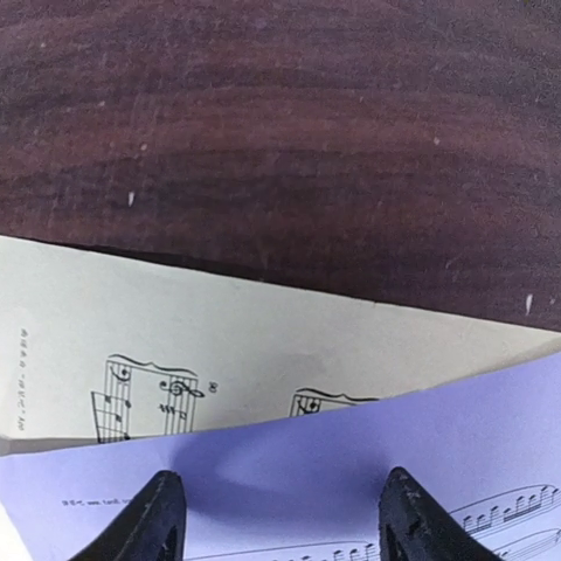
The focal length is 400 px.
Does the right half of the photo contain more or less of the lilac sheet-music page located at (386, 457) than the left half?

more

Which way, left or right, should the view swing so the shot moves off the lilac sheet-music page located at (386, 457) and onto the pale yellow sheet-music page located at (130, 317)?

left

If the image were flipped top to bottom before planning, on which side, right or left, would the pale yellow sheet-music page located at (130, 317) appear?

left

